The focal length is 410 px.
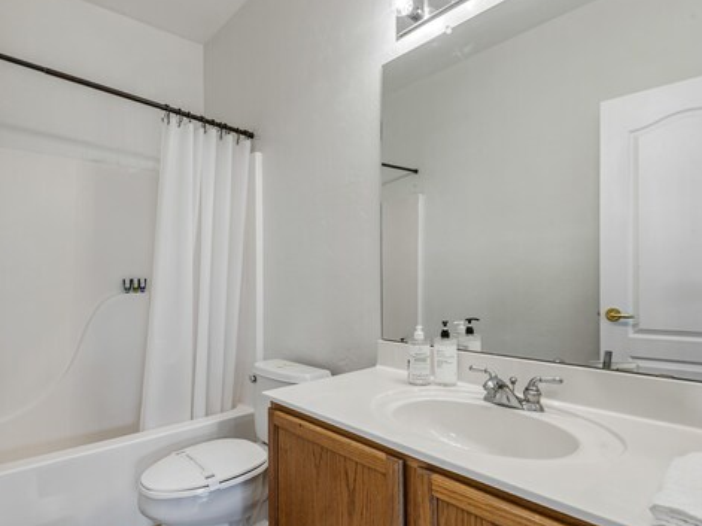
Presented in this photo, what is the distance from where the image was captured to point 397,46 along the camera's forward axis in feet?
4.92

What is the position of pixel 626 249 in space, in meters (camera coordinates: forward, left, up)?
(1.03, -0.65, 0.03)

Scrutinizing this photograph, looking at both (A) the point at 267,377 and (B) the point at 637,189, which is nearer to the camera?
(B) the point at 637,189

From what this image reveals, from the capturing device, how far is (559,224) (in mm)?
1158

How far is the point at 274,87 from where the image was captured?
205 centimetres

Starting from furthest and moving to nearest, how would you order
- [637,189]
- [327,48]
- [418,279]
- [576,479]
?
[327,48] → [418,279] → [637,189] → [576,479]

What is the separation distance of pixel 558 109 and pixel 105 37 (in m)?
2.35

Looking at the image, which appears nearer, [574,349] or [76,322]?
[574,349]

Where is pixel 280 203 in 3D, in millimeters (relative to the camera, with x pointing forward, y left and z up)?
(2004, 349, 288)

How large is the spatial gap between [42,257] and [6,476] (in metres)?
1.08

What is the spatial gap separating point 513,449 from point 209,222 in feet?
5.17

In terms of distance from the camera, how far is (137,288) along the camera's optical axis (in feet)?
7.44

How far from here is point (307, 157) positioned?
185cm

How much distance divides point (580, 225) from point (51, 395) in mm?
2404

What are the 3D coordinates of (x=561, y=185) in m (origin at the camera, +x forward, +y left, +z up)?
(1.16, -0.56, 0.21)

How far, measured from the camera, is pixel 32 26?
2.02 meters

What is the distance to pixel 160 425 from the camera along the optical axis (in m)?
1.79

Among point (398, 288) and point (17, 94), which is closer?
point (398, 288)

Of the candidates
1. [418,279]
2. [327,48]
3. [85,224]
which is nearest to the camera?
[418,279]

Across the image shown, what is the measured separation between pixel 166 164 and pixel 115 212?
0.62 m

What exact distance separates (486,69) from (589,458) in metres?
1.10

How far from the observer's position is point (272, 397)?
3.67 ft

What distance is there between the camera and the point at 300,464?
39.5 inches
